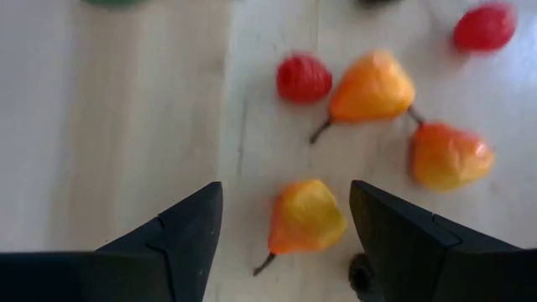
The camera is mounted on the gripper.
Query: Give the depth of the orange pear-shaped berry at x=306, y=216 relative to the camera.
Options: 25 cm | 10 cm | 16 cm
Result: 10 cm
